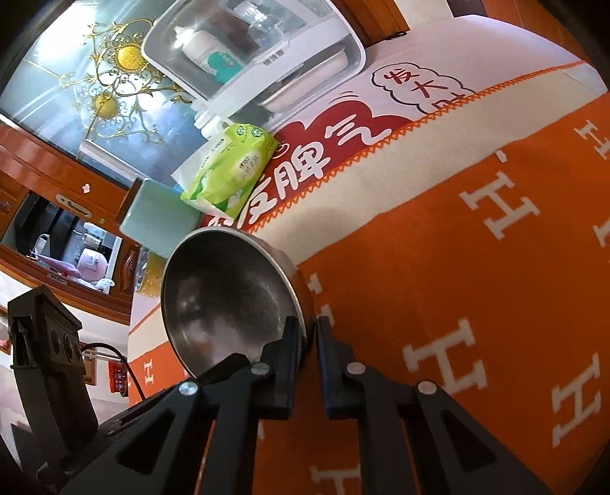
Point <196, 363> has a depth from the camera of 14.6 centimetres.
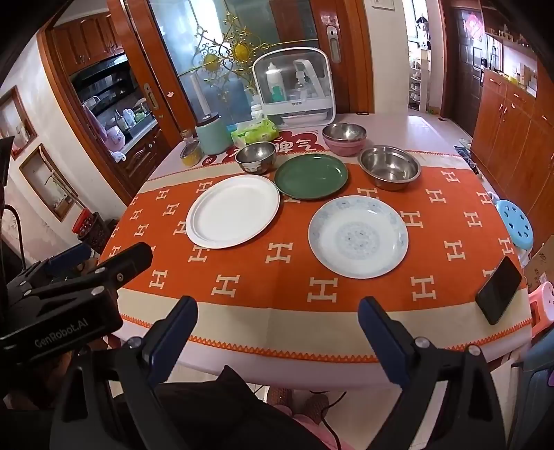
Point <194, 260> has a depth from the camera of 42.0 centimetres.
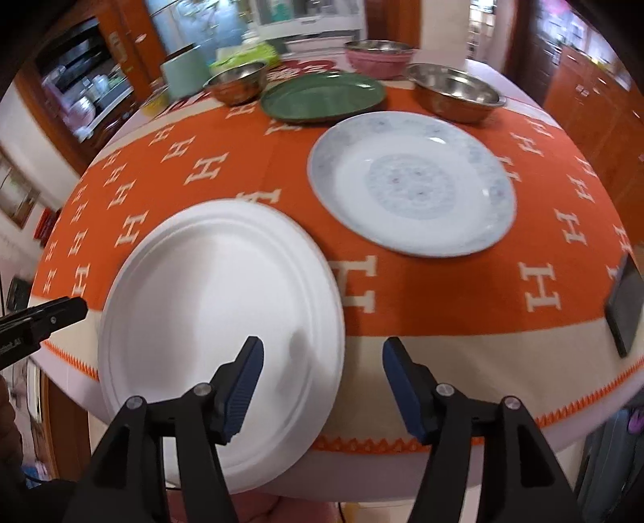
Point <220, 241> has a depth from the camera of 18.8 centimetres.
